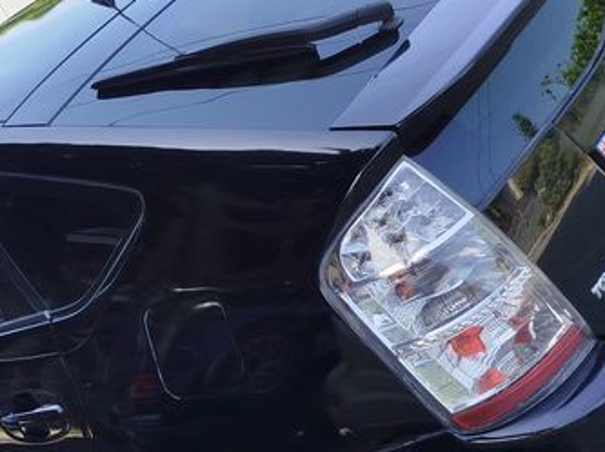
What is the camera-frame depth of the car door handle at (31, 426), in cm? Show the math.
Opposite edges: (4, 432), (68, 416)
Physical size parallel to the image plane ~ 12.3 cm
Size in the image = sqrt((68 - 4)**2 + (432 - 416)**2) = 66 px
Focal length ~ 1010 px
Distance = focal length * physical size / size in the image = 1010 * 12.3 / 66 = 188.2 cm
